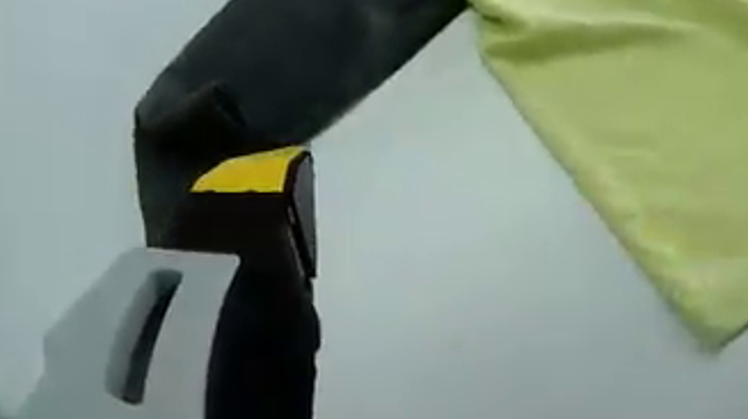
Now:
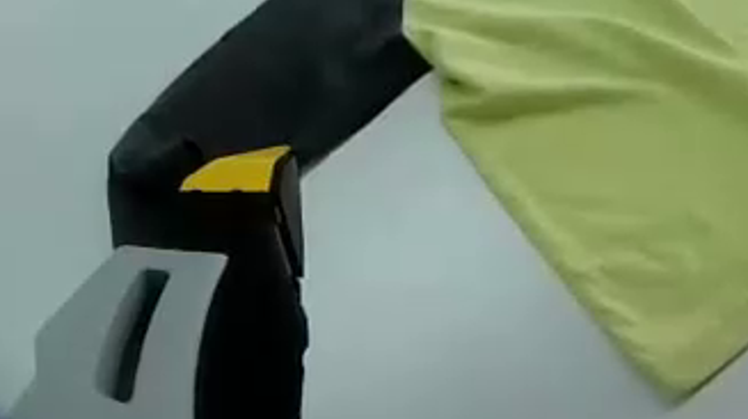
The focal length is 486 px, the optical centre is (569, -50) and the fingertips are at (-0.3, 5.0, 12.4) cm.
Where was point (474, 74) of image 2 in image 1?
[515, 9]
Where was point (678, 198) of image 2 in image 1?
[720, 140]
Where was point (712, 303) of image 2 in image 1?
out of view
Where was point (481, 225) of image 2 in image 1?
[521, 161]
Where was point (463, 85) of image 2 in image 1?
[503, 22]
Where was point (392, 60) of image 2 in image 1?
out of view
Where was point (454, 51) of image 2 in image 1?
out of view
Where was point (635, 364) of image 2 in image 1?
[675, 307]
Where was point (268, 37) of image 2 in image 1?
out of view
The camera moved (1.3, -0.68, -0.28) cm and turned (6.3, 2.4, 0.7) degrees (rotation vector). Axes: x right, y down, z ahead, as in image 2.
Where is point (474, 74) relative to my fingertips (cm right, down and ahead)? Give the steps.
Same point in image 1: (515, 9)
Lens distortion: too large to triangulate
Estimated depth ≈ 26.7 cm
Right of the camera ≈ -5.4 cm
Down from the camera ≈ 7.0 cm
Offset = (right, down, depth) − fingertips = (-5.4, 7.0, 26.7) − (-0.3, 5.0, 12.4) = (-5.1, 2.0, 14.3) cm
Is that point where the fingertips would close? no
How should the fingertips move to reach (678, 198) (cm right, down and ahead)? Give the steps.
Same point in image 1: (720, 140)
Lens distortion: noticeable, but triangulation still works here
Without the rotation = (720, 140) rotated by (-6.3, -2.4, -0.7) degrees = (708, 200)
Parallax in x = 708 − 678 = 30 px
Pixels from centre = 708 − 569 = 139 px
Depth = (focal length × move right − pixels from centre × move ahead) ÷ parallax = (486 × 1.3 − 139 × (-0.28)) ÷ 30 = (631.8 − (-38.92)) ÷ 30 = 670.72 ÷ 30 = 22.4 cm
Right of the camera ≈ 5.6 cm
Down from the camera ≈ 12.8 cm
Offset = (right, down, depth) − fingertips = (5.6, 12.8, 22.4) − (-0.3, 5.0, 12.4) = (5.9, 7.8, 10.0) cm
Is that point where the fingertips would close? no
